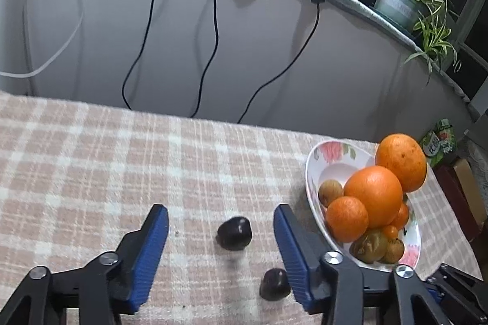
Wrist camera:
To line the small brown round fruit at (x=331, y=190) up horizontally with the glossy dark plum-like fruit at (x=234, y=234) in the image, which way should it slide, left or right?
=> left
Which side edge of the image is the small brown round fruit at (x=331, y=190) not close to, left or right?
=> left
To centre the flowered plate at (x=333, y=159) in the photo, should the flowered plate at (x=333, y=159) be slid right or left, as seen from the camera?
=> left
